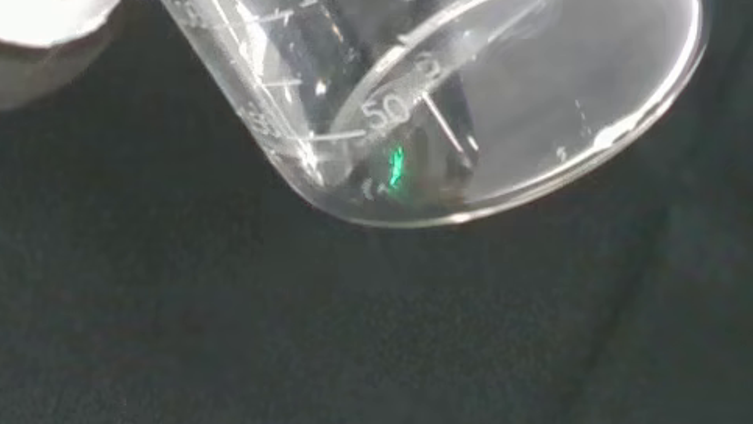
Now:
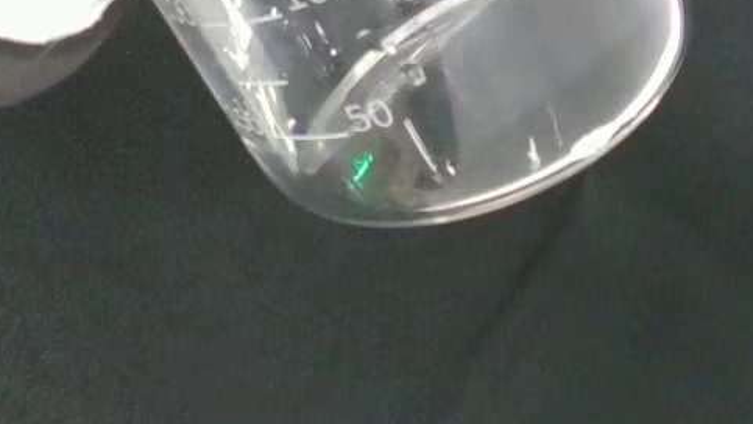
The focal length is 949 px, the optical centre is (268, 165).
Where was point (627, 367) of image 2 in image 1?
[746, 423]
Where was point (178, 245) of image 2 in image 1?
[220, 310]
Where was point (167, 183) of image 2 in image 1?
[203, 243]
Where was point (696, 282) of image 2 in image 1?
out of view
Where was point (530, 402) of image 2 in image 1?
out of view
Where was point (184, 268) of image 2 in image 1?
[229, 335]
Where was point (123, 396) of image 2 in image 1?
out of view
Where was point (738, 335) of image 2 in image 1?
out of view
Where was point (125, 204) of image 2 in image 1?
[160, 269]
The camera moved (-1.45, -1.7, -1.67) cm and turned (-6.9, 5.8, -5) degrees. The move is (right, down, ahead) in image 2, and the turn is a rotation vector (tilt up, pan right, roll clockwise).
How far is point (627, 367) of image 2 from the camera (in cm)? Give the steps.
Same point in image 1: (746, 423)
Lens distortion: small
With the camera's turn undone = (746, 423) rotated by (6.9, -5.8, 5) degrees = (603, 329)
Disparity in y = 329 - 367 = -38 px
Pixels from centre = 329 - 165 = 164 px
Depth = (focal length * move down - pixels from centre * move ahead) / disparity = (949 * (-1.7) - 164 * (-1.67)) / (-38) = (-1613.3 - (-273.88)) / (-38) = -1339.42 / (-38) = 35.2 cm
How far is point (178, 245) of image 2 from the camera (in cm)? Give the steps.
Same point in image 1: (220, 310)
Lens distortion: small
With the camera's turn undone = (220, 310) rotated by (6.9, -5.8, 5) degrees = (116, 187)
Disparity in x = 116 - 178 = -62 px
Pixels from centre = 116 - 268 = -152 px
Depth = (focal length * move right - pixels from centre * move ahead) / disparity = (949 * (-1.45) - (-152) * (-1.67)) / (-62) = (-1376.05 - 253.84) / (-62) = -1629.89 / (-62) = 26.3 cm
